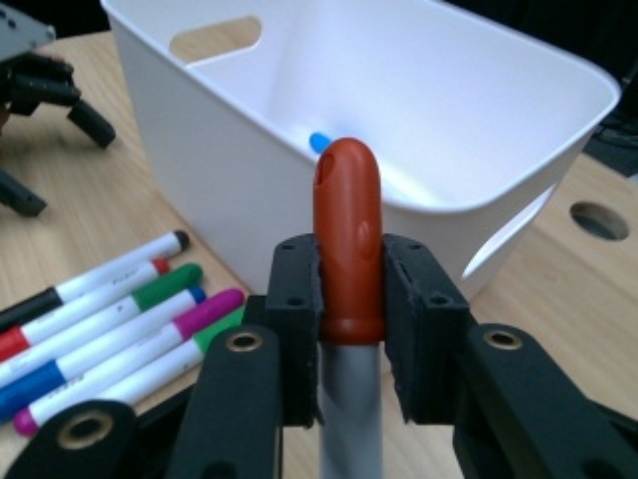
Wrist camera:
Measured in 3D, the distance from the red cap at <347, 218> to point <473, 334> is 40 mm.
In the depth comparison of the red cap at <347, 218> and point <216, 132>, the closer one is the red cap at <347, 218>.
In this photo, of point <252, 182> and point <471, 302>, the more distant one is point <471, 302>.
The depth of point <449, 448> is 235 mm.
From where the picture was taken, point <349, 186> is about 102 mm away.
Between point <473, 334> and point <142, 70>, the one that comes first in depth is point <473, 334>.
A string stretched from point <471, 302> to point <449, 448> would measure 104 mm.
